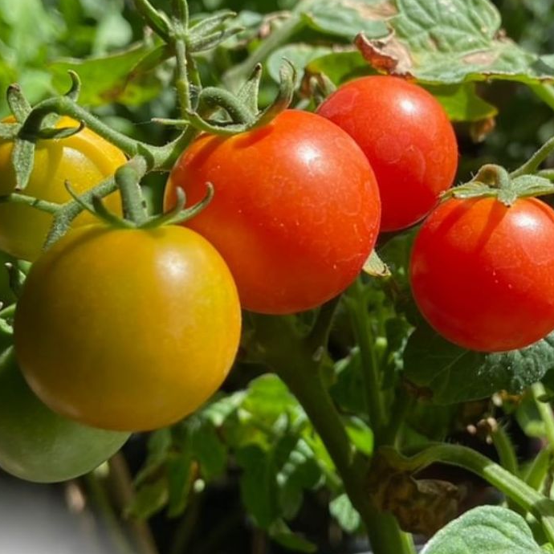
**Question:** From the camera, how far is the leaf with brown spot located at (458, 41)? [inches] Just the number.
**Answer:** 11.5

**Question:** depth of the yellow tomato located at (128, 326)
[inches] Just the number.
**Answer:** 7.1

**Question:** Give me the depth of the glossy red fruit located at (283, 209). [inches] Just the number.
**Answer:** 7.7

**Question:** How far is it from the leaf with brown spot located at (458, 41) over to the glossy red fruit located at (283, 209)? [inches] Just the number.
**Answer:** 4.3

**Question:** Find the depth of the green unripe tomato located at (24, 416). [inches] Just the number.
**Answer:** 8.2

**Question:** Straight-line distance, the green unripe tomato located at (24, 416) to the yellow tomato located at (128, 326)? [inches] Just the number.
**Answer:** 1.5

